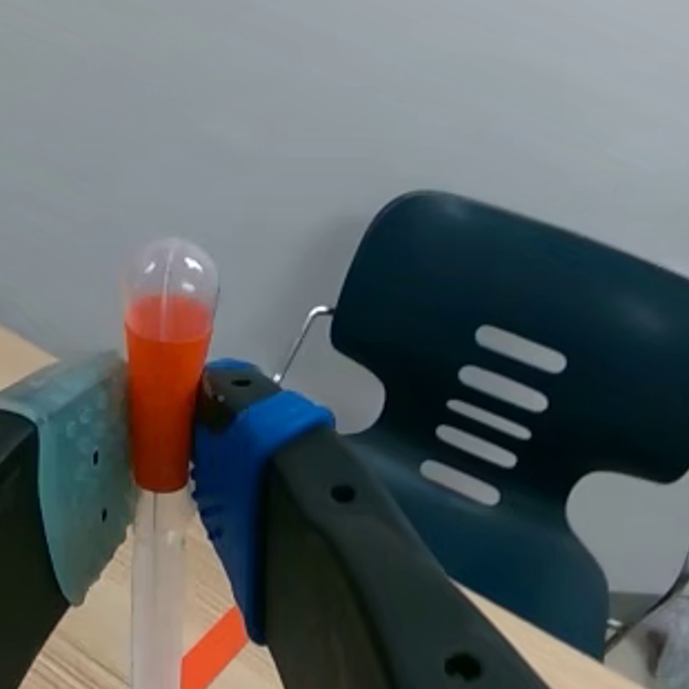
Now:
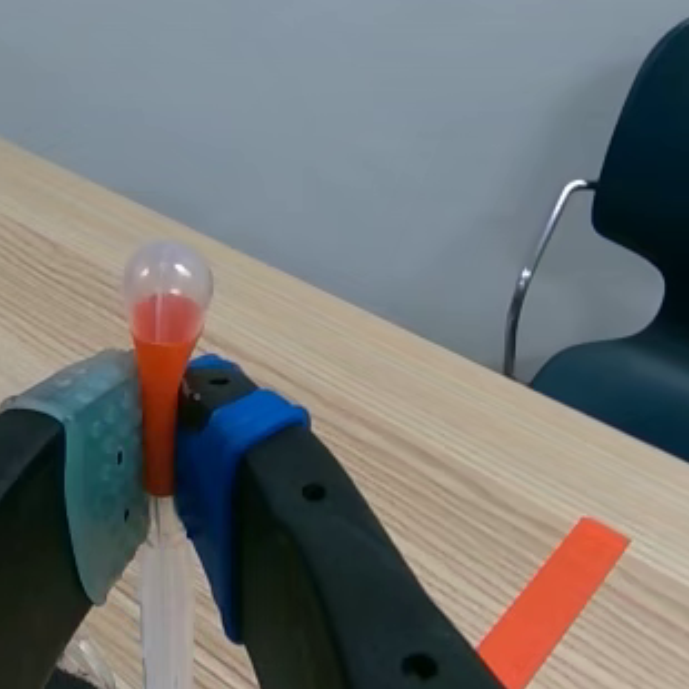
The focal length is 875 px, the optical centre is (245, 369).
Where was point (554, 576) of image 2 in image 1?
hidden
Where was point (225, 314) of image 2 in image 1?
hidden
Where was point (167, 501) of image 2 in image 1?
moved
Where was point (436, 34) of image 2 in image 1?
[218, 180]
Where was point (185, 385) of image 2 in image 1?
on the gripper
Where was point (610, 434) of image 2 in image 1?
hidden
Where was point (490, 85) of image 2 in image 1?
[258, 225]
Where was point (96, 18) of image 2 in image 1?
out of view
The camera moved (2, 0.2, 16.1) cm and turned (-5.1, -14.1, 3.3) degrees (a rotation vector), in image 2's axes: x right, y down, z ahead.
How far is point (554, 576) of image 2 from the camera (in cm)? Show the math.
Same point in image 1: hidden, so can't triangulate
Depth by eye ≈ 32.4 cm
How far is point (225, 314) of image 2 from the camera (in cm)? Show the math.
Same point in image 1: hidden, so can't triangulate
Depth by eye ≈ 46.0 cm
